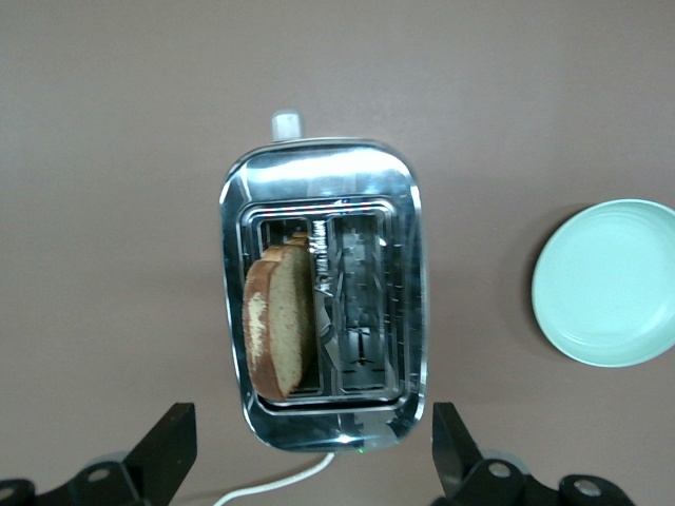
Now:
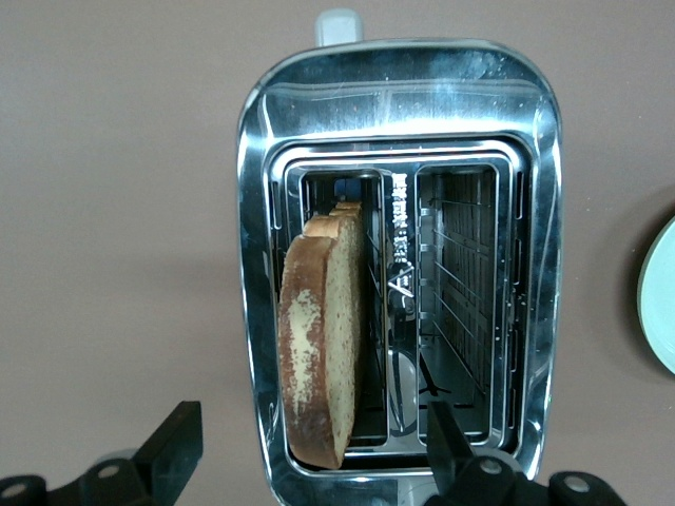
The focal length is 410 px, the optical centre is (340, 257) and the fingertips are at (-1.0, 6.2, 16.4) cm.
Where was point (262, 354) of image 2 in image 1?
[239, 334]
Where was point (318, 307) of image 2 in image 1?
[265, 302]
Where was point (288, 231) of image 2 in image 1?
[253, 257]
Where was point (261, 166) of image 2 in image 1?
[234, 217]
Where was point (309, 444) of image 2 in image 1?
[263, 382]
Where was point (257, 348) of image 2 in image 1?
[236, 331]
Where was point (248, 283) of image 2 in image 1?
[229, 290]
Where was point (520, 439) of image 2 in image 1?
[407, 387]
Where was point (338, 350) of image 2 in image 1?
[281, 328]
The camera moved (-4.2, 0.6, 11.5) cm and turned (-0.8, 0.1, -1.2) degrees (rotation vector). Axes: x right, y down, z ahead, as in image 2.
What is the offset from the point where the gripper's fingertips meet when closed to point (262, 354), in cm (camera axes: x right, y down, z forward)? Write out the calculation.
Match in image 1: (239, 334)
Lens distortion: small
Corrected for the turn = (239, 334) rotated by (0.8, -0.1, 1.2) degrees = (237, 326)
Disparity in y = 326 - 354 = -28 px
Pixels from centre = 326 - 257 = 69 px
Depth = (focal length · move down - pixels from centre · move ahead) / disparity = (410 · 0.6 - 69 · 11.5) / (-28) = (246 - 793.5) / (-28) = -547.5 / (-28) = 19.6 cm
Right of the camera = (x - centre x) · depth / focal length = (262 - 340) · 19.6 / 410 = -3.7 cm
Down from the camera = (y - centre y) · depth / focal length = (354 - 257) · 19.6 / 410 = 4.6 cm
From the fingertips = (right, down, depth) - fingertips = (-3.7, 4.6, 19.6) - (-1.0, 6.2, 16.4) = (-2.7, -1.6, 3.2) cm
Between the fingers? no
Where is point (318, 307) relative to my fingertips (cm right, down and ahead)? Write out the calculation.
Match in image 1: (265, 302)
Lens distortion: small
Corrected for the turn = (265, 302) rotated by (0.8, -0.1, 1.2) degrees = (264, 295)
Disparity in x = 264 - 318 = -54 px
Pixels from centre = 264 - 340 = -76 px
Depth = (focal length · move right - pixels from centre · move ahead) / disparity = (410 · (-4.2) - (-76) · 11.5) / (-54) = (-1722 - (-874)) / (-54) = -848 / (-54) = 15.7 cm
Right of the camera = (x - centre x) · depth / focal length = (318 - 340) · 15.7 / 410 = -0.8 cm
Down from the camera = (y - centre y) · depth / focal length = (307 - 257) · 15.7 / 410 = 1.9 cm
From the fingertips = (right, down, depth) - fingertips = (-0.8, 1.9, 15.7) - (-1.0, 6.2, 16.4) = (0.2, -4.3, -0.7) cm
Between the fingers? no
